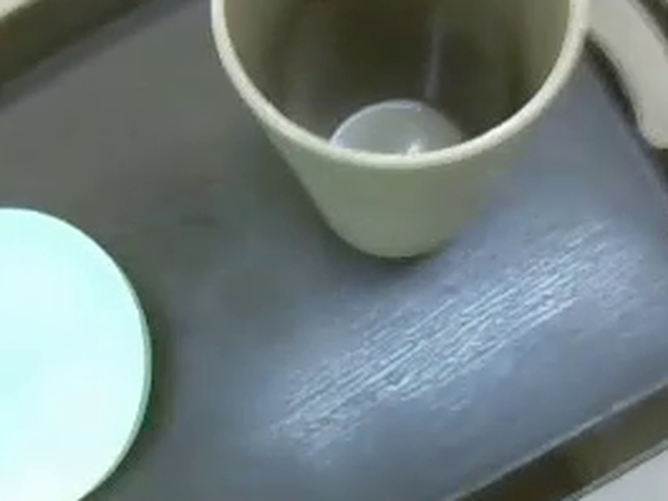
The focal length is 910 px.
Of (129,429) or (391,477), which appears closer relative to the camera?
(129,429)

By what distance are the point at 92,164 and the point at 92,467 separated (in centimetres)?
13.0

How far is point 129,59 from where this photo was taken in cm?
38.1

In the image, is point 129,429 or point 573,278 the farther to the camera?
point 573,278

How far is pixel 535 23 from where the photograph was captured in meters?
0.241

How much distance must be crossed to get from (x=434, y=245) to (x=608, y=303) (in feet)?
0.256

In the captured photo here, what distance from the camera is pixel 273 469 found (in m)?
0.348

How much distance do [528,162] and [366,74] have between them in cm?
8.0

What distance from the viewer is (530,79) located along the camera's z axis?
252mm

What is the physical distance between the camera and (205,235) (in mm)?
366

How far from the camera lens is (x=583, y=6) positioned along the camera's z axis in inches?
7.92

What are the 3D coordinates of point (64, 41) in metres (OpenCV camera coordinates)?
(-0.116, -0.093, 0.382)

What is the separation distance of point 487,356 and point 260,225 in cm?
10.4

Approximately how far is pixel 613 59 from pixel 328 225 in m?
0.147

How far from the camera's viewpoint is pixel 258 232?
14.40 inches

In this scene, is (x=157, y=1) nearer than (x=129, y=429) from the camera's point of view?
No

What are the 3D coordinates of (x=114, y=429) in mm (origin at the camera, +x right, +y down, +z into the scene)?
(-77, 62, 310)

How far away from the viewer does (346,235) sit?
1.121 ft

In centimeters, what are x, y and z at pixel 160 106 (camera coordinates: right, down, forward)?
(-7.2, -6.1, 37.6)

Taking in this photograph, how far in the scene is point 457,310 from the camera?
1.183ft

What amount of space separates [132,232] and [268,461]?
4.24 inches
